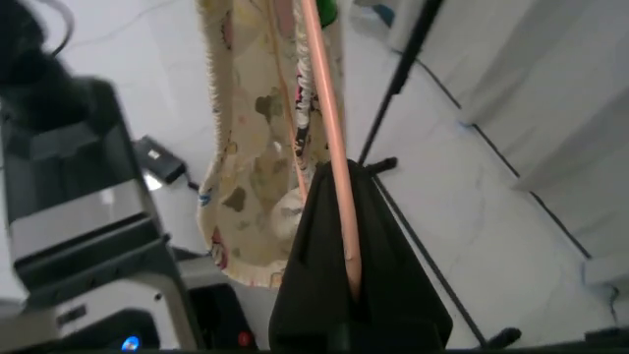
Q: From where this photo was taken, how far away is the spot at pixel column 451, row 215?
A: 1238 millimeters
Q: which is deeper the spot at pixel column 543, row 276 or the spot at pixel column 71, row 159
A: The spot at pixel column 543, row 276
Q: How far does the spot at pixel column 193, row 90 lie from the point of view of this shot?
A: 1395 millimeters
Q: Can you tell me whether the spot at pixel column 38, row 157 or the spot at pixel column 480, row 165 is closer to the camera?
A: The spot at pixel column 38, row 157
